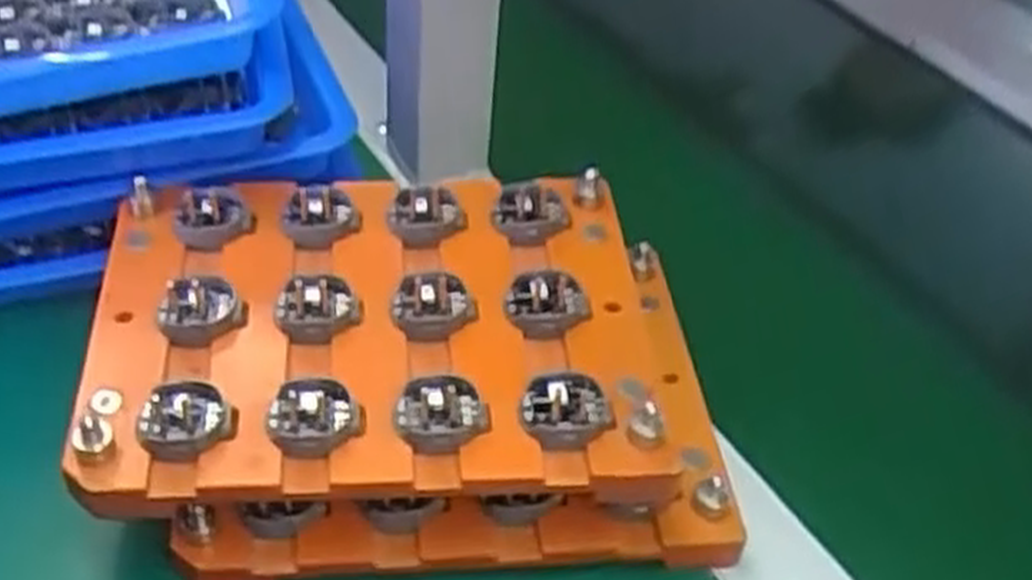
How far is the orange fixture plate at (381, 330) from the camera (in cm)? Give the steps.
Endpoints: (78, 382), (691, 370)
Physical size ≈ 21.1 cm
Size in the image = √((691 − 78)² + (382 − 370)²) = 613 px
Focal length ≈ 1140 px
Distance = focal length × physical size / size in the image = 1140 × 21.1 / 613 = 39.2 cm
